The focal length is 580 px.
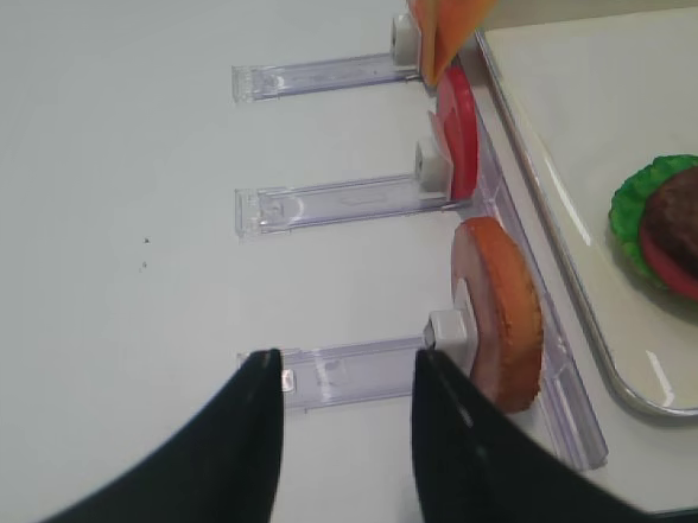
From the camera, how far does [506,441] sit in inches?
3.28

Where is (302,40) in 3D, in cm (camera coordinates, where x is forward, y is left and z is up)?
(51.0, 4.2, 19.6)

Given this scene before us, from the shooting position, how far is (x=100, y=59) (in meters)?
0.516

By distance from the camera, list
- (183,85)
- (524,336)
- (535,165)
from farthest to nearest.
(183,85), (535,165), (524,336)

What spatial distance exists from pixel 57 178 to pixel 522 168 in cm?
34.1

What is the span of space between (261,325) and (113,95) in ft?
0.872

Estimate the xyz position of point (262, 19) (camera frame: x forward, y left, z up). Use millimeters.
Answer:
(533, 80, 225)

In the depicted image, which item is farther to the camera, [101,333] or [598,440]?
[101,333]

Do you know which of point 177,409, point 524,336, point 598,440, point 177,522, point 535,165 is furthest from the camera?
point 535,165

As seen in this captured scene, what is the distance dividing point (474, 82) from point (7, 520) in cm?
42.3

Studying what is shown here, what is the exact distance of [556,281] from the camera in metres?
0.360

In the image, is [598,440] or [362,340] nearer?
[598,440]

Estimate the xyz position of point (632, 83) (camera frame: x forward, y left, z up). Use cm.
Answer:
(44.9, -21.8, 13.7)

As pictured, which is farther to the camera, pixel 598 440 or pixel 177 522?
pixel 598 440

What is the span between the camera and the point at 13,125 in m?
0.473

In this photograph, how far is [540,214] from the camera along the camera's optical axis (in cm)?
38.5

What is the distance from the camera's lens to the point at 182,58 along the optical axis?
20.03 inches

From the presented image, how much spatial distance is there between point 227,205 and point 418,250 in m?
0.139

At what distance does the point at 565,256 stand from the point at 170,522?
337 millimetres

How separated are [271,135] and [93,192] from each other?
0.450 ft

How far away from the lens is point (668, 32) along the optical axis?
47.9 cm

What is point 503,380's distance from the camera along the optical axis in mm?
259

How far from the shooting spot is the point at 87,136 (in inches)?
18.05
